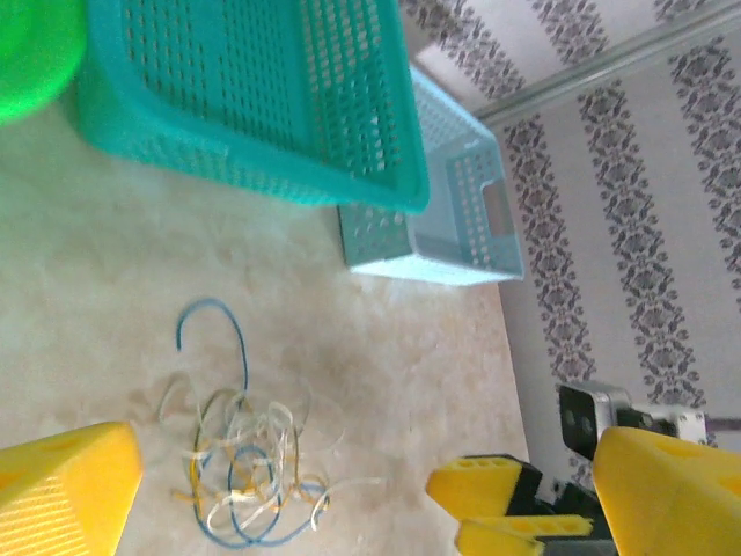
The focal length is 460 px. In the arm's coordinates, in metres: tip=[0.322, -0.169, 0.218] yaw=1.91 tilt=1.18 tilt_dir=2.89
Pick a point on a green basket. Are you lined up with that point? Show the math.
Green basket: at (42, 31)
Spot straight below the gripper: (5, 464)
Error right in the image ≈ -0.060 m (measured in the arm's xy plane; from this camera angle, the point appears right of the landing spot)
Error up in the image ≈ 0.144 m
Image right, in the arm's axes = (cos(yaw), sin(yaw)) = (cos(1.91), sin(1.91)) = (-0.333, 0.943)
Image up, in the arm's axes = (-sin(yaw), cos(yaw)) = (-0.943, -0.333)
Move = error right × image right + error up × image up = -0.060 × (-0.333, 0.943) + 0.144 × (-0.943, -0.333) = (-0.116, -0.105) m
Target = tip + move = (0.322, -0.169) + (-0.116, -0.105) = (0.206, -0.274) m
Distance to move = √((-0.116)² + (-0.105)²) = 0.156 m
Lined up (within 0.02 m)? 0.156 ≥ 0.02, so no
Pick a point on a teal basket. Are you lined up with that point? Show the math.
Teal basket: at (284, 99)
Spot straight below the gripper: (5, 464)
Error right in the image ≈ 0.123 m
Error up in the image ≈ 0.313 m
Image right, in the arm's axes = (cos(yaw), sin(yaw)) = (cos(1.91), sin(1.91)) = (-0.333, 0.943)
Image up, in the arm's axes = (-sin(yaw), cos(yaw)) = (-0.943, -0.333)
Move = error right × image right + error up × image up = 0.123 × (-0.333, 0.943) + 0.313 × (-0.943, -0.333) = (-0.336, 0.012) m
Target = tip + move = (0.322, -0.169) + (-0.336, 0.012) = (-0.014, -0.157) m
Distance to move = √((-0.336)² + 0.012²) = 0.336 m
Lined up (within 0.02 m)? 0.336 ≥ 0.02, so no
